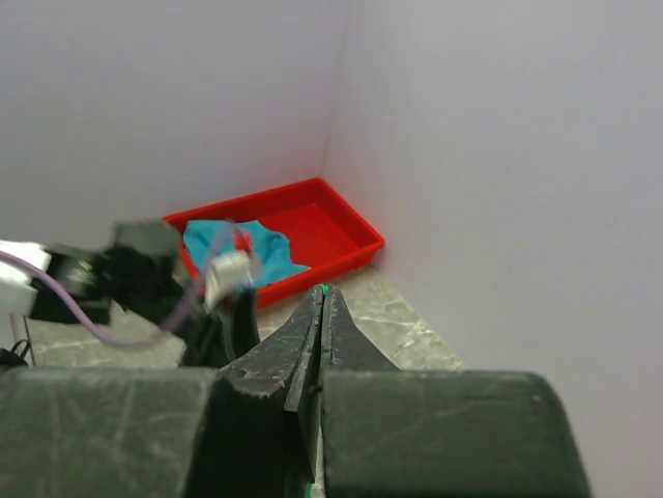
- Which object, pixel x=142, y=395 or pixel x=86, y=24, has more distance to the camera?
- Pixel x=86, y=24
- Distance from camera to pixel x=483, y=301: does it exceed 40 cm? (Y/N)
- Y
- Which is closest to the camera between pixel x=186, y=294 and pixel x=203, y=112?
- Pixel x=186, y=294
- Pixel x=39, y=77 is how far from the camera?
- Approx. 61.3 cm
